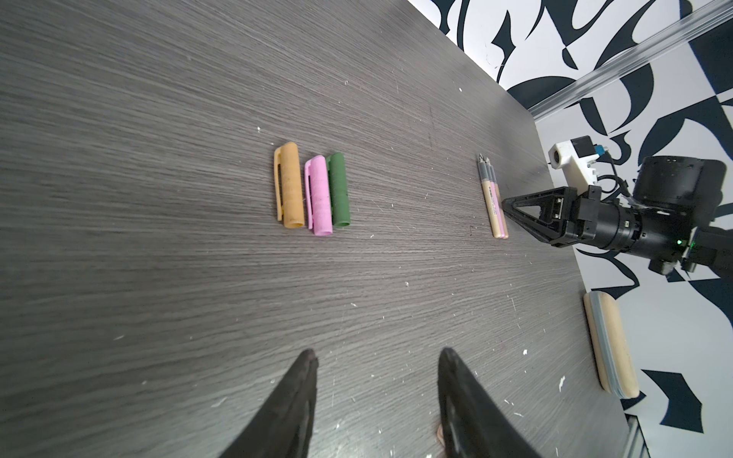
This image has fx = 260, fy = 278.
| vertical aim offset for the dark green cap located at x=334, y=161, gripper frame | 33 mm up. |
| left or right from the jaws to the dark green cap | Left. |
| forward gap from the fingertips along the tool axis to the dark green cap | 145 mm. |
